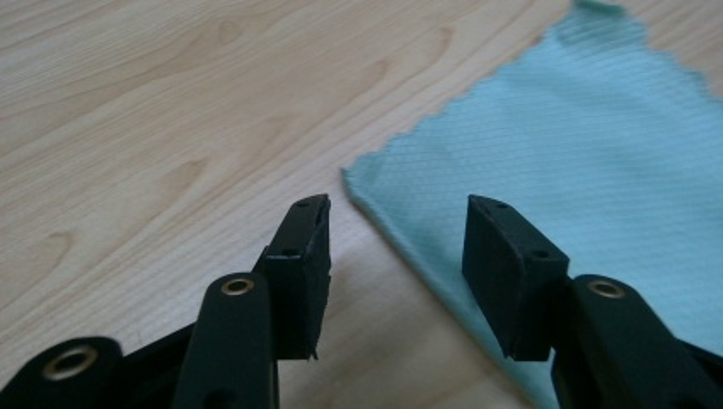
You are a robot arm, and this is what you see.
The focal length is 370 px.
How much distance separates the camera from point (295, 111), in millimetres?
roughly 147mm
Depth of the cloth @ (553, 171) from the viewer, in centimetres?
roughly 13.0cm
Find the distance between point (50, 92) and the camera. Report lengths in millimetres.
roughly 157mm
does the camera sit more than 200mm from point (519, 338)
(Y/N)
N
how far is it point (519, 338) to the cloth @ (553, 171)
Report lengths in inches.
roughly 3.1in
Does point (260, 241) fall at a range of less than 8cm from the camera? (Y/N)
N
